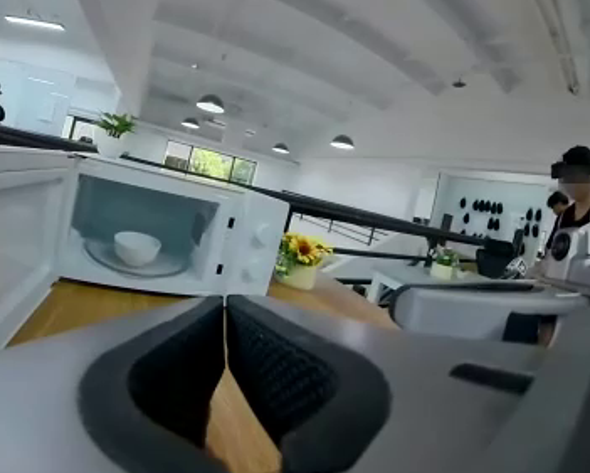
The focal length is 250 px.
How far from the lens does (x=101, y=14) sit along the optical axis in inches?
45.77

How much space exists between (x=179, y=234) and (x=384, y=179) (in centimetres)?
606.1

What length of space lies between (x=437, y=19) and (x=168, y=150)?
5.606 meters

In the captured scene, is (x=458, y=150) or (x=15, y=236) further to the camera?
(x=458, y=150)

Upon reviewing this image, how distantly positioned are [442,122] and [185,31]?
561.7 cm

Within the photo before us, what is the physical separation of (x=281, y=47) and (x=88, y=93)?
382.4cm

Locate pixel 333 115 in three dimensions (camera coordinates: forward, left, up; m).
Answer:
(5.848, -1.054, 2.877)

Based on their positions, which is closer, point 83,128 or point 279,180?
point 83,128

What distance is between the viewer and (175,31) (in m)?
3.075

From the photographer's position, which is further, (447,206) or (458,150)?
(447,206)

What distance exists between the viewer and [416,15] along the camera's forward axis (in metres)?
2.631

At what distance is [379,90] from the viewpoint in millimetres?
4800

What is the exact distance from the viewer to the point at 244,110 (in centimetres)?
544.0

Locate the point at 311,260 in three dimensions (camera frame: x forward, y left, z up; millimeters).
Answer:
(767, -49, -69)

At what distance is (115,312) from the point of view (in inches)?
14.64

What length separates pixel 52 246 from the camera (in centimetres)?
30.6

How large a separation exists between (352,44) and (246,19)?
178.8cm

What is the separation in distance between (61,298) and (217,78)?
5617mm

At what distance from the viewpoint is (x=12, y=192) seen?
6.37 inches

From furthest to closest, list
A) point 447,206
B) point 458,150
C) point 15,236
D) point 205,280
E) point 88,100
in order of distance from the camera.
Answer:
point 447,206 → point 458,150 → point 88,100 → point 205,280 → point 15,236

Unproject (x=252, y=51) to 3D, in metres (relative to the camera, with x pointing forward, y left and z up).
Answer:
(3.724, 0.595, 3.272)

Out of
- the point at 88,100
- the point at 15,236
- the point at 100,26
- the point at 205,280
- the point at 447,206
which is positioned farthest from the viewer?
the point at 447,206

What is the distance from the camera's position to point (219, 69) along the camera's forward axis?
4322 millimetres
